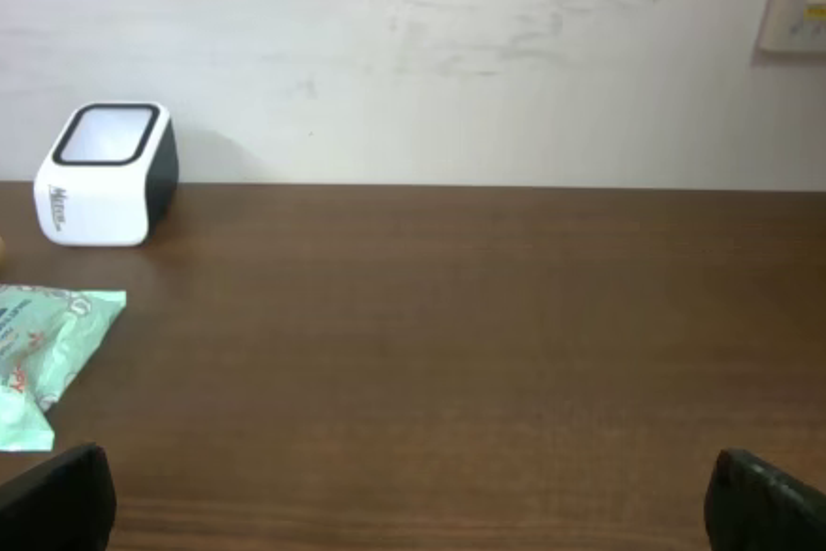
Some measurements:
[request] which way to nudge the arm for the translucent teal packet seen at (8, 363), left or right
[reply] I'm going with left.
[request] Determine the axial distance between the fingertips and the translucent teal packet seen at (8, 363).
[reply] Approx. 0.190 metres.
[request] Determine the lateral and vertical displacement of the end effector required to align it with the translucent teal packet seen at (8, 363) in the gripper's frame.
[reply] It's 0.208 metres left and 0.111 metres down in the gripper's frame.
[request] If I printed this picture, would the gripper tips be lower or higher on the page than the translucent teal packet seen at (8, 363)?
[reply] The gripper tips are lower in the picture.
